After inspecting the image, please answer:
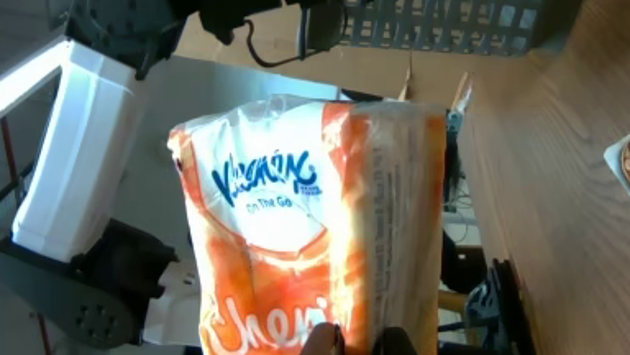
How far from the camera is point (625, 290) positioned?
14.46 inches

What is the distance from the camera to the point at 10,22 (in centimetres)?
371.5

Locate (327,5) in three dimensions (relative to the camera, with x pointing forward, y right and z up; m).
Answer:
(0.509, 0.013, 0.166)

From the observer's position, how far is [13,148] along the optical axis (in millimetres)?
3976

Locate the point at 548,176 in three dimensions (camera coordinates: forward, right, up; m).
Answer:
(0.535, 0.245, 0.001)

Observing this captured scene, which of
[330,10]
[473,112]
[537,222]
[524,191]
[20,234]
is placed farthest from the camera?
[473,112]

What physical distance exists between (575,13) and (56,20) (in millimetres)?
4327

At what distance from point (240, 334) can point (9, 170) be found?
447.0cm

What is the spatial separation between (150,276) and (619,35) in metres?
0.456

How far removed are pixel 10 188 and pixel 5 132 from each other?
16.56 inches

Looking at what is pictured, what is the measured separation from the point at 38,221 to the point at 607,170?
45.7cm

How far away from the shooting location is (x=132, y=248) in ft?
1.602

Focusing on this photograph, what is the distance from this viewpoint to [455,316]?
26.14 inches

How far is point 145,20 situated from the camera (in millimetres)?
347

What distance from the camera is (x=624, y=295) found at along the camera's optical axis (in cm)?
36.9

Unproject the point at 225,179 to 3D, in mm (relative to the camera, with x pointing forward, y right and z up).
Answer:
(112, -18, 0)

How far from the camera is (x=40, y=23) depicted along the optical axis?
3975 mm

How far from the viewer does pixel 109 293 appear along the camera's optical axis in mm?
447

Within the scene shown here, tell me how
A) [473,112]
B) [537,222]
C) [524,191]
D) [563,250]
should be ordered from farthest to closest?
[473,112] > [524,191] > [537,222] > [563,250]

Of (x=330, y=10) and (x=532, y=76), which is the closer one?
(x=330, y=10)

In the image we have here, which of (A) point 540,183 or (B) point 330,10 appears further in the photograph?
(A) point 540,183

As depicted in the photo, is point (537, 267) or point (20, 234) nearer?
point (20, 234)

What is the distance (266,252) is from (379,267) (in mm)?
29
